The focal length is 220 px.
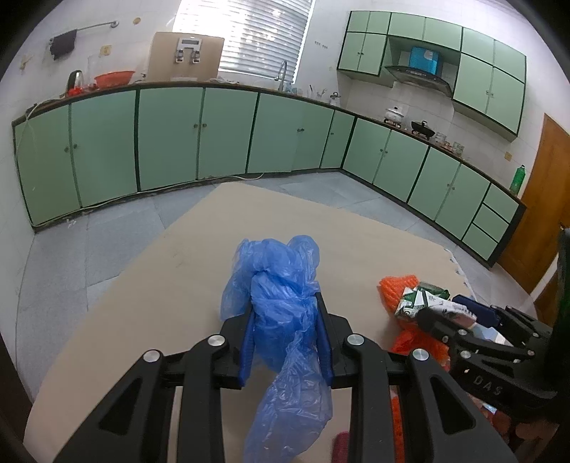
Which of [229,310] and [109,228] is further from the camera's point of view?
[109,228]

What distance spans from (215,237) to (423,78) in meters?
2.59

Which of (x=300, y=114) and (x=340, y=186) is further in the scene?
(x=340, y=186)

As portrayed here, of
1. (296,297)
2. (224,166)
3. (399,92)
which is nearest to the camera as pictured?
(296,297)

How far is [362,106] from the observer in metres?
2.44

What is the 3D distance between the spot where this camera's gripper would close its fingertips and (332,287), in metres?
0.14

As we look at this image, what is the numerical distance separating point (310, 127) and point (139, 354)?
2.07 m

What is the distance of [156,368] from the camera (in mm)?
57

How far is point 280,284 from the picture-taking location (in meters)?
0.11

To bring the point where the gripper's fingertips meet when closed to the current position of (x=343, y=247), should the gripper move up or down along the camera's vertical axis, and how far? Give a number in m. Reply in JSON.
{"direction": "up", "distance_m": 0.028}

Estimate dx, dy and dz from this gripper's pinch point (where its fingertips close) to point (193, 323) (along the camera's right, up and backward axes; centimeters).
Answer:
(-8.4, -4.0, -4.8)

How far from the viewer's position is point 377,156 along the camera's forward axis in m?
2.11

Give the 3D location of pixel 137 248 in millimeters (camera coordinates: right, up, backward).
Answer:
(-725, -29, -894)

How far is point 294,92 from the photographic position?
1.98m

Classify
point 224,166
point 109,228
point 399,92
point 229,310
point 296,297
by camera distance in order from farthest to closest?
1. point 399,92
2. point 224,166
3. point 109,228
4. point 229,310
5. point 296,297

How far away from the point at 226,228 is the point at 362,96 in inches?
121.77

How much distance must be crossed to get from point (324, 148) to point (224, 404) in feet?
7.61

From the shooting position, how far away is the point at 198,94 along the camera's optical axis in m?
1.06

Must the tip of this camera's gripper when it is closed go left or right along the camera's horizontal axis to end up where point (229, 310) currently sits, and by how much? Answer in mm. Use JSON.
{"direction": "left", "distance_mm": 34}

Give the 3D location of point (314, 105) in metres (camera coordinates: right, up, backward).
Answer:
(0.260, 1.236, -1.677)

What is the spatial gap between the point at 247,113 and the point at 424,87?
7.121 feet

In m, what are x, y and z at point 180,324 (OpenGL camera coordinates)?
(-0.096, -0.075, -0.174)

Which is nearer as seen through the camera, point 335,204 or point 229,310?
point 229,310

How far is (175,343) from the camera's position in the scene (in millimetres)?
158

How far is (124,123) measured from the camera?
857 millimetres

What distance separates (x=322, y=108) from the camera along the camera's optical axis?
1.75 m

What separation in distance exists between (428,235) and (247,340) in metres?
2.03
